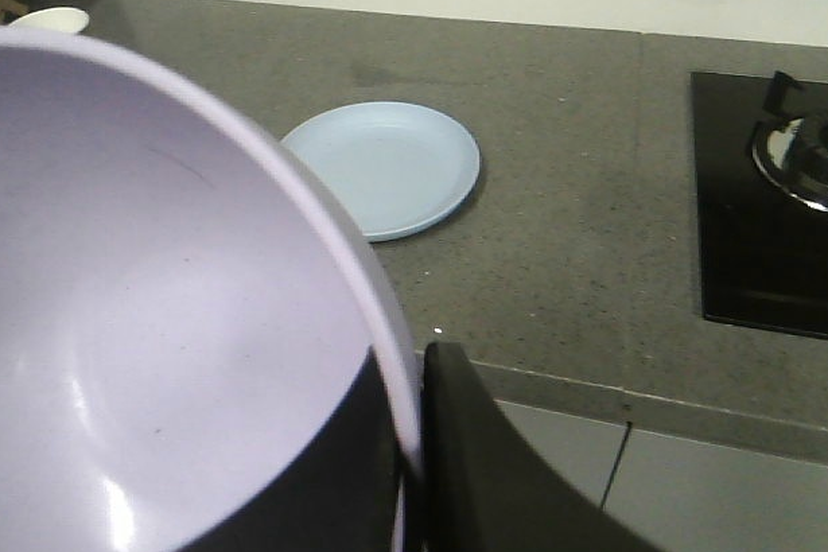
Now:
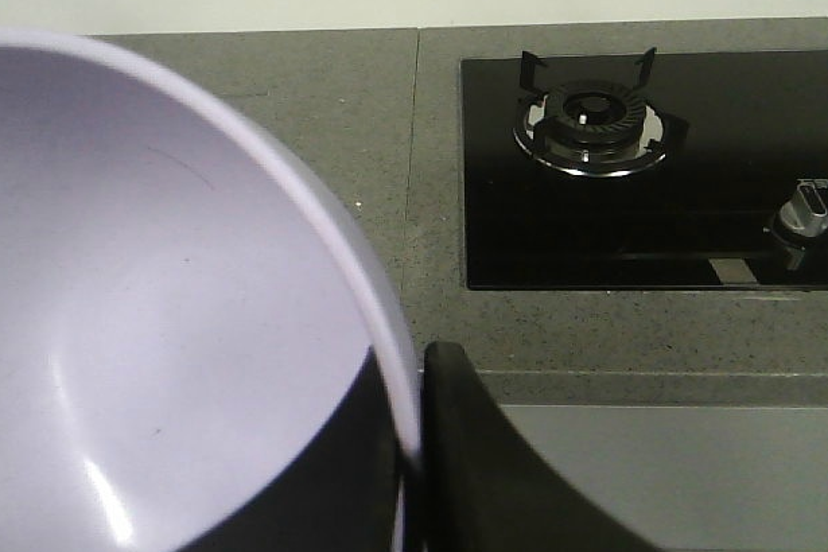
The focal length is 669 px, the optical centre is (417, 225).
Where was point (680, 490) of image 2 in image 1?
out of view
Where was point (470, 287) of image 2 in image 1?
[706, 317]
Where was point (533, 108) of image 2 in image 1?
[776, 134]
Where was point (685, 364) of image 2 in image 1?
out of view
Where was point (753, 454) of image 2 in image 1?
out of view
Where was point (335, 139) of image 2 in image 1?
[555, 139]
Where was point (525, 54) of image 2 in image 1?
[779, 74]
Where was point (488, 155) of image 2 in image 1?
[723, 177]
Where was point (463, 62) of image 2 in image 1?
[694, 74]
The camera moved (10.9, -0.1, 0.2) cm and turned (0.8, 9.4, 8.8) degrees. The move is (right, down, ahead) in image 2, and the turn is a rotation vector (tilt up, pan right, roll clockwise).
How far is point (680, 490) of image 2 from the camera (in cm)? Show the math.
In image 1: out of view, so can't triangulate
Depth ≈ 54.9 cm
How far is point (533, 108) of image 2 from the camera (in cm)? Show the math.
In image 1: (776, 134)
Lens distortion: small
With the camera's turn undone = (776, 134) rotated by (-0.8, -9.4, -8.8) degrees = (629, 107)
Parallax in x = 629 − 533 = 96 px
Pixels from centre = 629 − 417 = 212 px
Depth = (focal length × move right − pixels from centre × move ahead) / parallax = (669 × 10.9 − 212 × 0.2) / 96 = (7292.1 − 42.4) / 96 = 7249.7 / 96 = 75.5 cm
